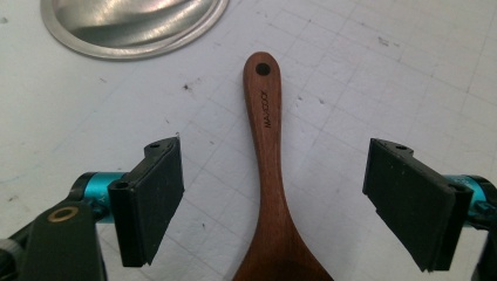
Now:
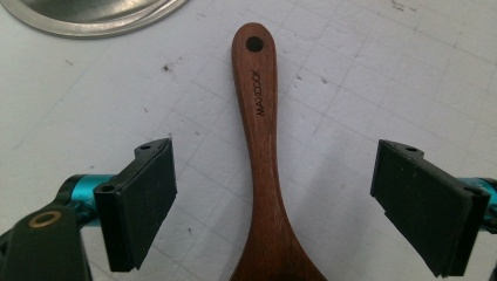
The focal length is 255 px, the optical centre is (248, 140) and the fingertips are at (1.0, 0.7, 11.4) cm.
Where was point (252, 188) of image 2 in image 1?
[259, 190]
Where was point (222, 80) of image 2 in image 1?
[234, 98]
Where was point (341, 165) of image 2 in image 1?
[336, 173]
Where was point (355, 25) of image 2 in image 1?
[348, 56]
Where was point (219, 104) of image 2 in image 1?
[231, 119]
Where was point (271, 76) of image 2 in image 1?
[276, 96]
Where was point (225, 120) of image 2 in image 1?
[236, 131]
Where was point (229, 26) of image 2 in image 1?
[240, 54]
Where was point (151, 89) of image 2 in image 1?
[173, 104]
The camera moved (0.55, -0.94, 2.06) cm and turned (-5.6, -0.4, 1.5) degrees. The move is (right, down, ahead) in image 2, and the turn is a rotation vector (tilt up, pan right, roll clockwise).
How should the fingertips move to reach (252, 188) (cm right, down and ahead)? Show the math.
In image 1: (259, 190)
Lens distortion: small
Without the rotation = (259, 190) rotated by (5.6, 0.4, -1.5) degrees = (262, 164)
Shift in y = 164 − 188 = -24 px
Pixels from centre = 164 − 140 = 24 px
Depth = (focal length × move down − pixels from centre × move ahead) ÷ shift = (255 × (-0.94) − 24 × 2.06) ÷ (-24) = (-239.7 − 49.44) ÷ (-24) = -289.14 ÷ (-24) = 12.0 cm
Right of the camera = (x − centre x) × depth ÷ focal length = (252 − 248) × 12.0 ÷ 255 = 0.2 cm
Down from the camera = (y − centre y) × depth ÷ focal length = (188 − 140) × 12.0 ÷ 255 = 2.3 cm
From the fingertips = (right, down, depth) − fingertips = (0.2, 2.3, 12.0) − (1.0, 0.7, 11.4) = (-0.8, 1.6, 0.6) cm
Between the fingers? maybe
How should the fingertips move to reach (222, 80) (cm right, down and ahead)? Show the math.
In image 1: (234, 98)
Lens distortion: small
Without the rotation = (234, 98) rotated by (5.6, 0.4, -1.5) degrees = (234, 72)
Shift in x = 234 − 222 = 12 px
Pixels from centre = 234 − 248 = -14 px
Depth = (focal length × move right − pixels from centre × move ahead) ÷ shift = (255 × 0.55 − (-14) × 2.06) ÷ 12 = (140.25 − (-28.84)) ÷ 12 = 169.09 ÷ 12 = 14.1 cm
Right of the camera = (x − centre x) × depth ÷ focal length = (222 − 248) × 14.1 ÷ 255 = -1.4 cm
Down from the camera = (y − centre y) × depth ÷ focal length = (80 − 140) × 14.1 ÷ 255 = -3.3 cm
From the fingertips = (right, down, depth) − fingertips = (-1.4, -3.3, 14.1) − (1.0, 0.7, 11.4) = (-2.4, -4.0, 2.7) cm
Between the fingers? no
